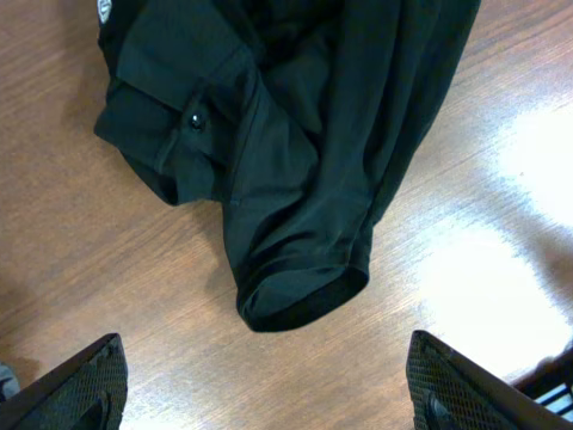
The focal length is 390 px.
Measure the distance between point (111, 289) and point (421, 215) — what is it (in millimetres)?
300

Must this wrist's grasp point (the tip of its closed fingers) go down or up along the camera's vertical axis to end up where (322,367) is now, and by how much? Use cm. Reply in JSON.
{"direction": "down", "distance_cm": 11.9}

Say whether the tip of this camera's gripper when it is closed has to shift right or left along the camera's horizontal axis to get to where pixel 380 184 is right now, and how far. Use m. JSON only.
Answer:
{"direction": "right", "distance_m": 0.089}

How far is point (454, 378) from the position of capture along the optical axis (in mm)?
75

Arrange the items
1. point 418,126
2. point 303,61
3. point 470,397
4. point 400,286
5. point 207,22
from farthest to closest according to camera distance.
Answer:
1. point 400,286
2. point 418,126
3. point 303,61
4. point 207,22
5. point 470,397

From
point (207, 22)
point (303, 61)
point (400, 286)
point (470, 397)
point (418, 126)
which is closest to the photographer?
point (470, 397)

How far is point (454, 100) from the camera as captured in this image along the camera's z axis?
0.365m

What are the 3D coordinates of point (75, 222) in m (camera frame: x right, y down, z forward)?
(-0.188, 0.007, 0.336)

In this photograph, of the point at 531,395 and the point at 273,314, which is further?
the point at 531,395

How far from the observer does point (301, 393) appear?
39.1 cm

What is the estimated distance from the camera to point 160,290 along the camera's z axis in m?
0.356

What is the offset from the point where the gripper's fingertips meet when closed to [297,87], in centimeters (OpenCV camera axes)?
(1.3, -13.2, 20.4)

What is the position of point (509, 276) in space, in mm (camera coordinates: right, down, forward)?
(225, 62, 400)

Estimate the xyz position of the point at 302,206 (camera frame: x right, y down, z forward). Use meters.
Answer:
(0.013, -0.008, 0.337)

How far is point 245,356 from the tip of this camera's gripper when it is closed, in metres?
0.303

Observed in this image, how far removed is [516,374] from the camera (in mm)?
421

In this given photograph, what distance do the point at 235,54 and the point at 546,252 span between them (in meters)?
0.359

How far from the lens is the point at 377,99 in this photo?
325 millimetres

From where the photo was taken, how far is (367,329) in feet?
1.277

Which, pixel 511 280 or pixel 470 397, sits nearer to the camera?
pixel 470 397

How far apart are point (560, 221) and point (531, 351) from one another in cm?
14.1

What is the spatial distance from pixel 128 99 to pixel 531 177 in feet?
1.235

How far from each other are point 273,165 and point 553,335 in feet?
1.159

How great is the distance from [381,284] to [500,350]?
0.154 metres

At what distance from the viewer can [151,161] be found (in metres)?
0.294

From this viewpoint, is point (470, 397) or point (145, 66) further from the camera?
point (145, 66)

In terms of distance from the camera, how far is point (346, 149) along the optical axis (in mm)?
328
